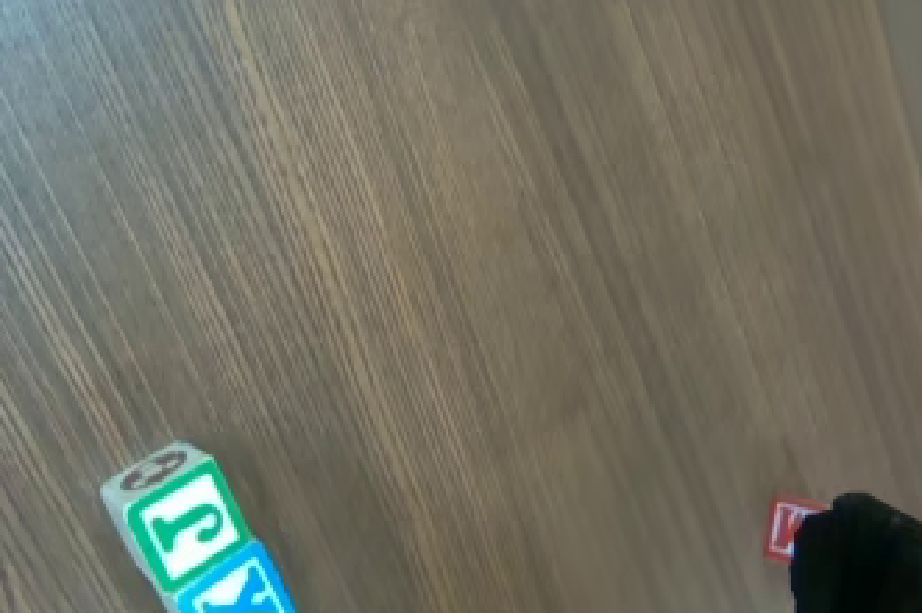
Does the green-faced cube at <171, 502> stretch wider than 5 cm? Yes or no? no
